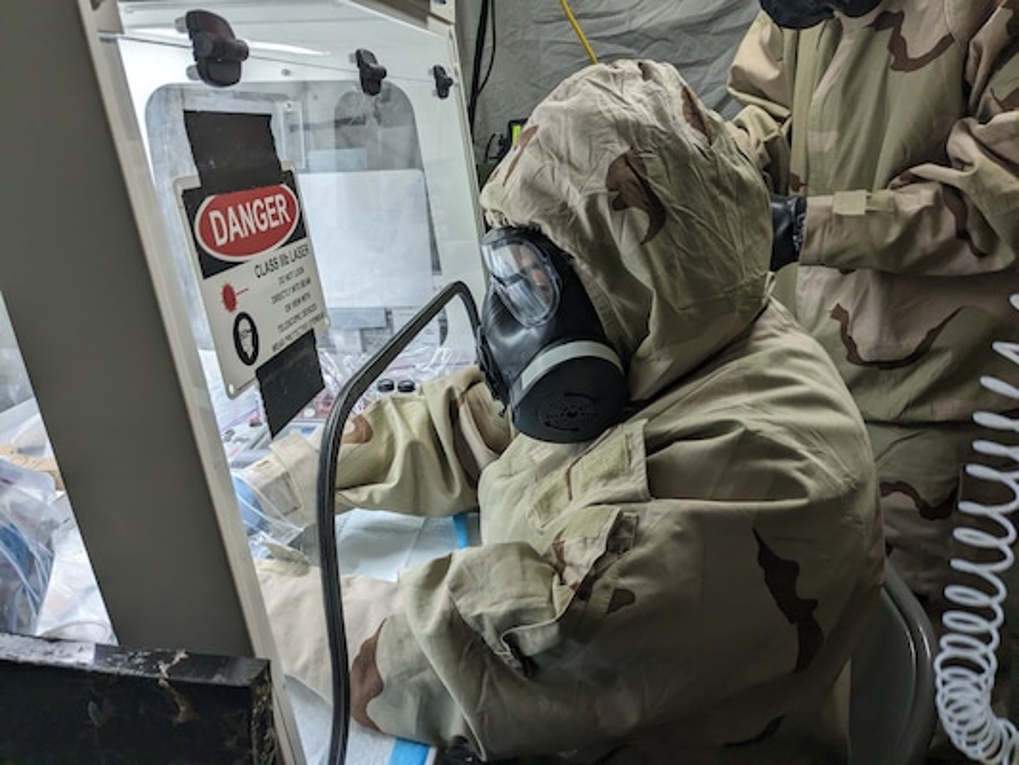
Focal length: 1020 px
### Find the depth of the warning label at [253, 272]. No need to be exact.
100 cm

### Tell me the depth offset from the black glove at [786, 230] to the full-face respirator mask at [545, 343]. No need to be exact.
-50 cm

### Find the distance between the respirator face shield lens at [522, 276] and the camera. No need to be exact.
116 cm

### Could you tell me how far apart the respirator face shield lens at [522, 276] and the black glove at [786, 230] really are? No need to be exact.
66 cm

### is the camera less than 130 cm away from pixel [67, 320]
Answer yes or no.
yes

